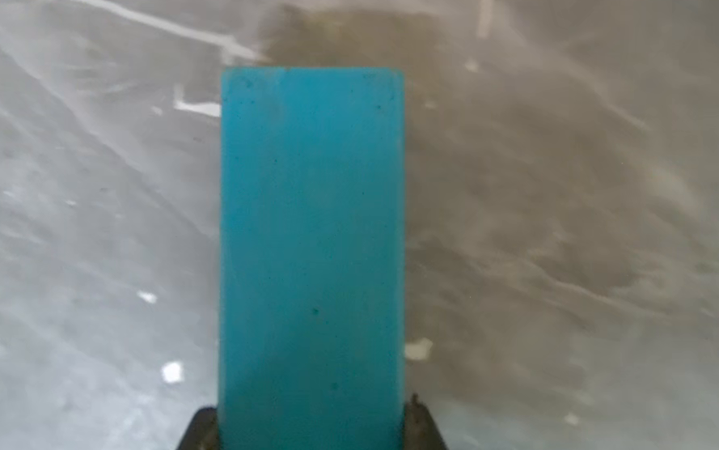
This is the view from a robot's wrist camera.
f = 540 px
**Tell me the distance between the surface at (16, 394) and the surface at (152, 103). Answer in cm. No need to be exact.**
6 cm

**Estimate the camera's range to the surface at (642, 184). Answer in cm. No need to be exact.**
11 cm

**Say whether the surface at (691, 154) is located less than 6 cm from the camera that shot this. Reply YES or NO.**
NO

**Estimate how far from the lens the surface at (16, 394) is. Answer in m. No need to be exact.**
0.11 m

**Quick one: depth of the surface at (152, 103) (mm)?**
104 mm

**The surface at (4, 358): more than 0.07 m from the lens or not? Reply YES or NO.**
YES

